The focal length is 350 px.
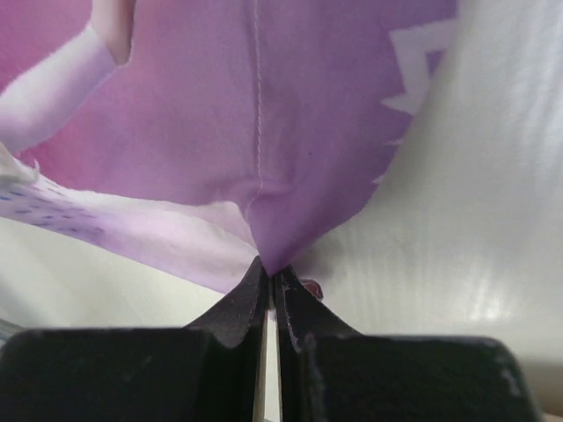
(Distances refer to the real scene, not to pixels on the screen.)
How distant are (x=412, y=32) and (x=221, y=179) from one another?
8.1cm

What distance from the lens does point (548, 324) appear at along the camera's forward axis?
0.121 metres

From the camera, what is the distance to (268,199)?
5.05 inches

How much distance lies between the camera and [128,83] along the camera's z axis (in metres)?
0.120

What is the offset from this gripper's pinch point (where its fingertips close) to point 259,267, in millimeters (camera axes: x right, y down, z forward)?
(-4, -1, -24)

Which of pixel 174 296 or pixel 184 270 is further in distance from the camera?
pixel 174 296

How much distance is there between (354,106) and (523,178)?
49 millimetres

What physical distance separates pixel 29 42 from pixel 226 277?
12.8 centimetres

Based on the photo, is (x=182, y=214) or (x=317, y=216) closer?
(x=317, y=216)

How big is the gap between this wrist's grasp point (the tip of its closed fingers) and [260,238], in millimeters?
18

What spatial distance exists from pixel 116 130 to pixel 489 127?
0.427 ft

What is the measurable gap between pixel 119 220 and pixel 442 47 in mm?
166

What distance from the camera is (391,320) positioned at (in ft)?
0.500

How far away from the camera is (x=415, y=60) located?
3.22 inches

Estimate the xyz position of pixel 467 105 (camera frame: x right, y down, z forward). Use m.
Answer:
(0.046, -0.027, 0.085)

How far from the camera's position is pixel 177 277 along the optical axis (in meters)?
0.203

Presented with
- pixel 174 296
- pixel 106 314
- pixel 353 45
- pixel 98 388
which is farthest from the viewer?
pixel 106 314

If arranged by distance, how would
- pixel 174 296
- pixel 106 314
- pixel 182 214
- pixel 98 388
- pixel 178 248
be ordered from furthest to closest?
1. pixel 106 314
2. pixel 174 296
3. pixel 178 248
4. pixel 182 214
5. pixel 98 388

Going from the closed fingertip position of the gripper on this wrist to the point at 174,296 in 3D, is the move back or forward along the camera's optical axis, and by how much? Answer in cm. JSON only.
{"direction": "forward", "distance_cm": 7.2}

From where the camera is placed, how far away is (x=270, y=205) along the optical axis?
12.9cm

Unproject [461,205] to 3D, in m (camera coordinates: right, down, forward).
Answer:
(0.054, -0.003, 0.103)

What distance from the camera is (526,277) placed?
4.37 inches

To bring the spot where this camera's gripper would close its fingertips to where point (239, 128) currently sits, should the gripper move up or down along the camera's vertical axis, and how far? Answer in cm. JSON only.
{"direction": "up", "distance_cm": 4.9}

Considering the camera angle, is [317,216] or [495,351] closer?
[495,351]

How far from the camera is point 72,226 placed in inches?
8.00

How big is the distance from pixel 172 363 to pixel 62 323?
43.2 cm

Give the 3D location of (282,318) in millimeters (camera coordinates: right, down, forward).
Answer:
(0, 26, 84)
